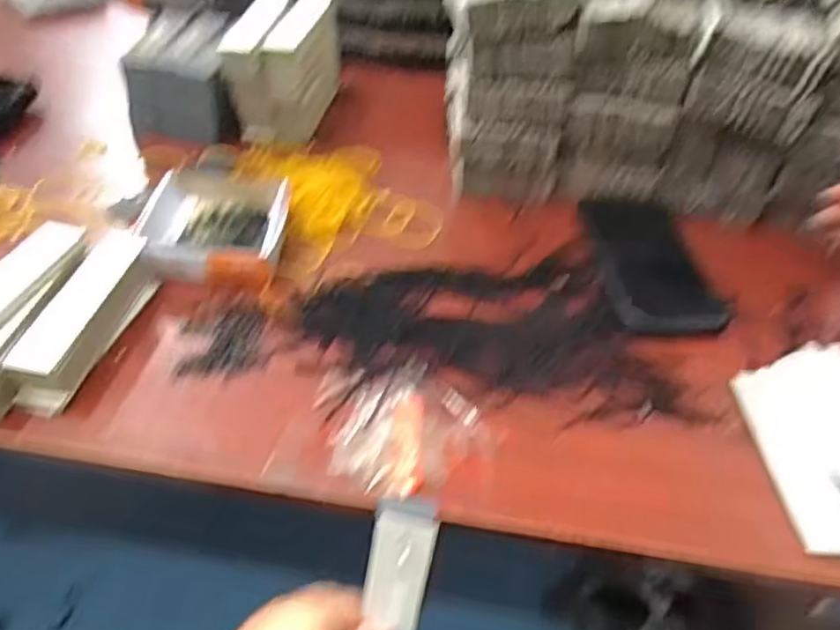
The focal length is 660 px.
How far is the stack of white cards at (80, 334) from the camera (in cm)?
44.6
